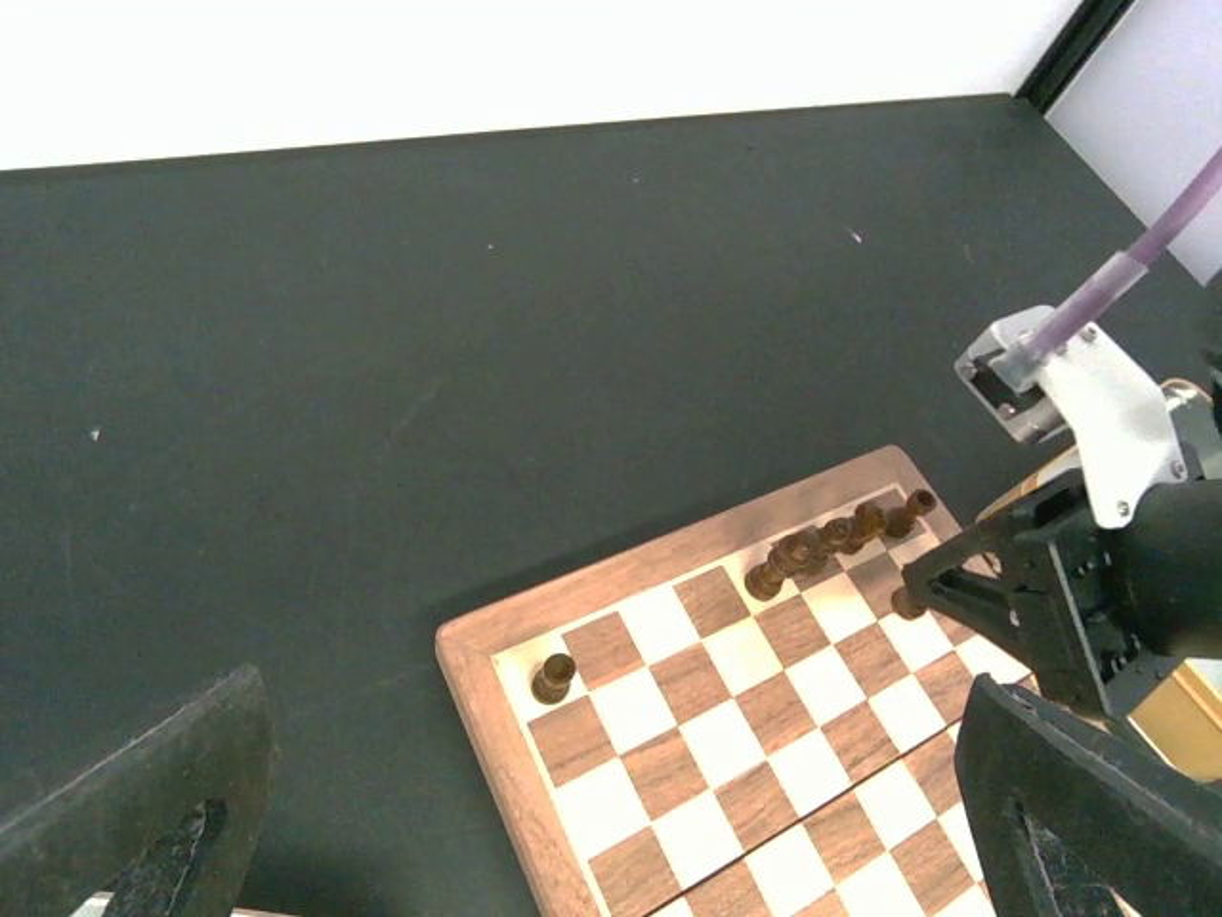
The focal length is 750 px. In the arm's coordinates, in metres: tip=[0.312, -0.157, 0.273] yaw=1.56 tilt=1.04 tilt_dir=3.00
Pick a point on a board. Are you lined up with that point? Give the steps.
Board: at (739, 755)
Going straight down, the gripper lands at: (488, 876)
Error right in the picture ≈ 0.104 m
Error up in the picture ≈ 0.048 m
Picture right, in the arm's axes = (cos(yaw), sin(yaw)) = (cos(1.56), sin(1.56)) = (0.011, 1.000)
Picture up, in the arm's axes = (-sin(yaw), cos(yaw)) = (-1.000, 0.011)
Move = error right · picture right + error up · picture up = 0.104 · (0.011, 1.000) + 0.048 · (-1.000, 0.011) = (-0.047, 0.105) m
Goal = tip + move = (0.312, -0.157) + (-0.047, 0.105) = (0.265, -0.052) m
Distance to move = √((-0.047)² + 0.105²) = 0.115 m
Lined up (within 0.02 m)? 0.115 ≥ 0.02, so no
